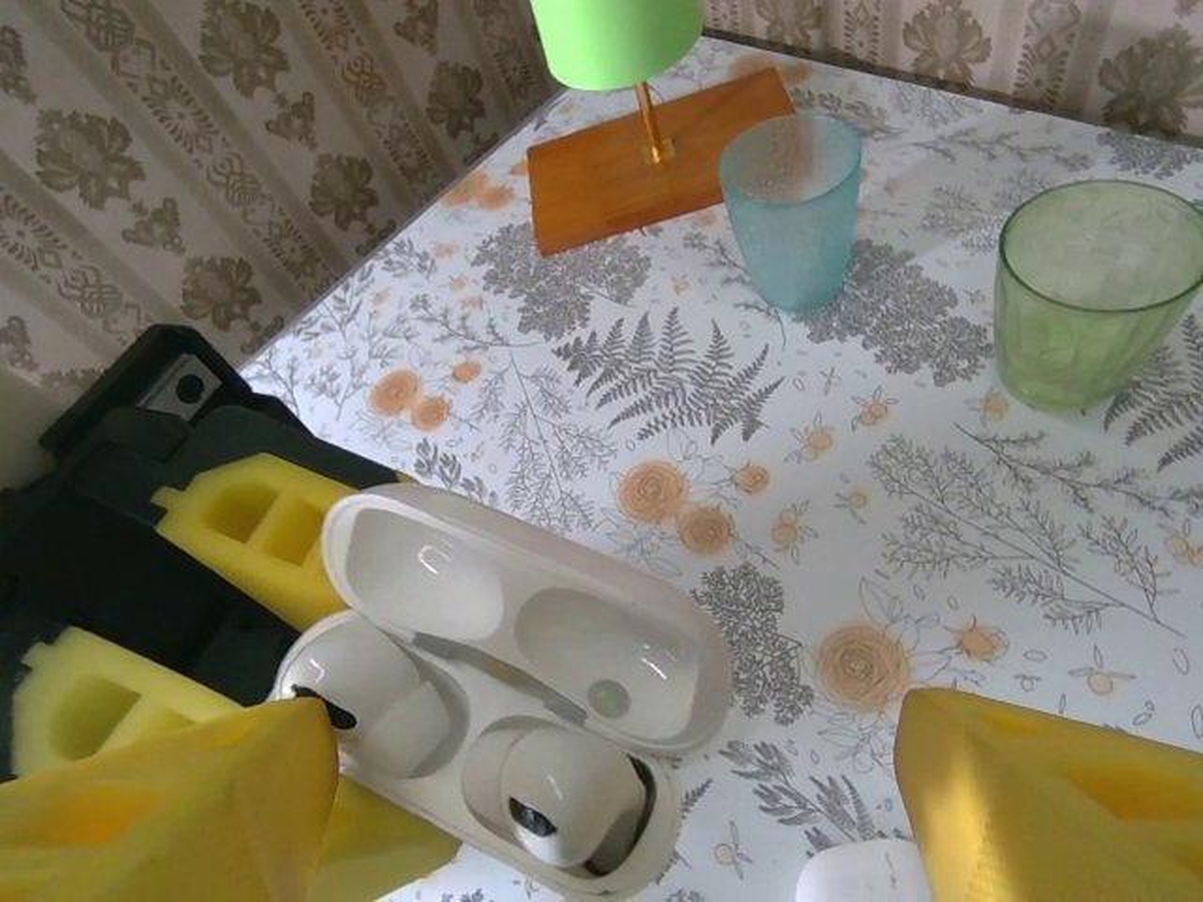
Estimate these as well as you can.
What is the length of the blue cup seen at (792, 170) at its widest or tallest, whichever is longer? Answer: It's 4.4 in long.
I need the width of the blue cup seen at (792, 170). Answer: Roughly 2.7 in.
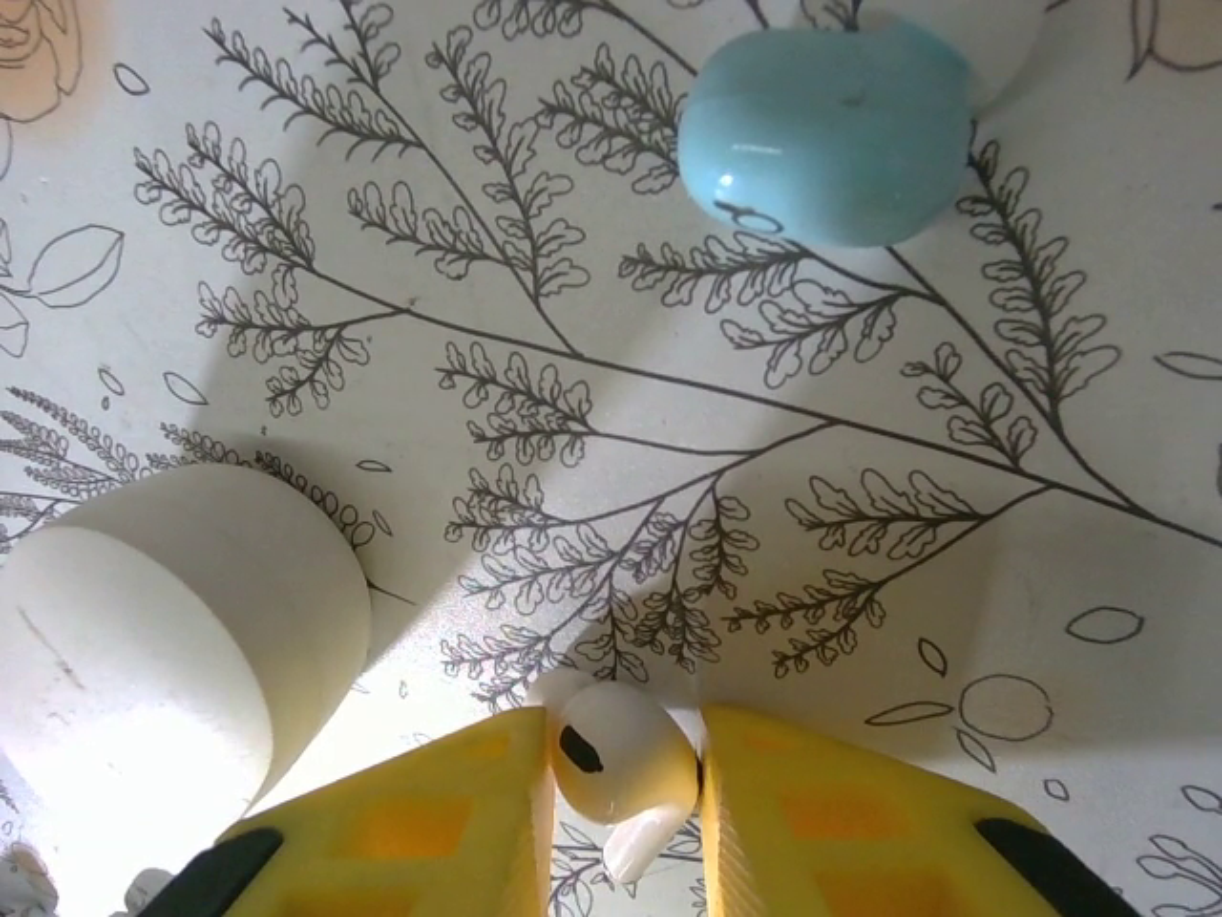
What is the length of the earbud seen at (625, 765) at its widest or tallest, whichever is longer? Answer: It's 1.0 in long.
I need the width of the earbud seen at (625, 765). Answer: Roughly 0.6 in.
